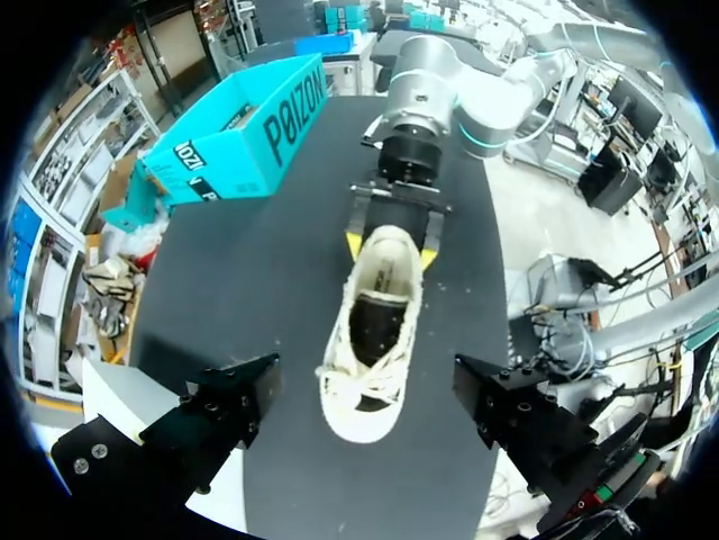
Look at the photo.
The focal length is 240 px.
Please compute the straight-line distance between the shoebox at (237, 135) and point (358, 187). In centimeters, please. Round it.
The distance separating the shoebox at (237, 135) and point (358, 187) is roughly 20 centimeters.
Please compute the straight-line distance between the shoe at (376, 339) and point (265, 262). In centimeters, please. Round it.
The distance separating the shoe at (376, 339) and point (265, 262) is roughly 22 centimeters.
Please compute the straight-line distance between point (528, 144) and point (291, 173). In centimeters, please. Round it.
The distance separating point (528, 144) and point (291, 173) is roughly 203 centimeters.
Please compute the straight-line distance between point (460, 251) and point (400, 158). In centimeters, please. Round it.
The distance separating point (460, 251) and point (400, 158) is roughly 18 centimeters.
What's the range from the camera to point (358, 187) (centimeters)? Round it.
From the lens, point (358, 187) is about 30 centimeters away.
